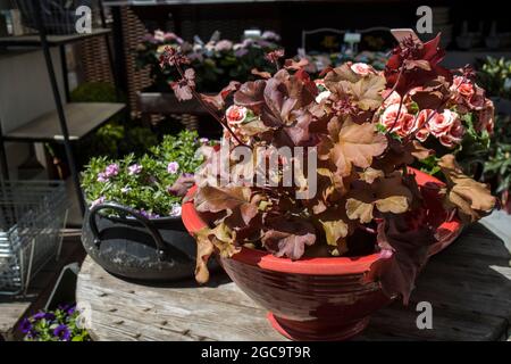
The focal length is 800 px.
<question>The heuchera plant at x=345, y=163 — depth in cm? Digits only.</question>
<answer>105</answer>
<question>The black ceramic pot — depth in cm? Digits only.</question>
<answer>139</answer>
<question>Compute the depth of the ceramic planter rim at x=307, y=263 in camera coordinates. Answer in cm. Digits only.</question>
<answer>107</answer>
<question>I need to know which of the planter pedestal foot and the spot at x=131, y=241 is farther from the camera.</question>
<answer>spot at x=131, y=241</answer>
<question>Taking depth into account, what's the distance between the planter pedestal foot at x=317, y=329 and the ceramic planter rim at x=307, y=263 in cm? Digits only.</question>
<answer>18</answer>
<question>how far away is the red ceramic bowl planter from the camera in this shot
Answer in cm. Digits only.</question>
<answer>108</answer>
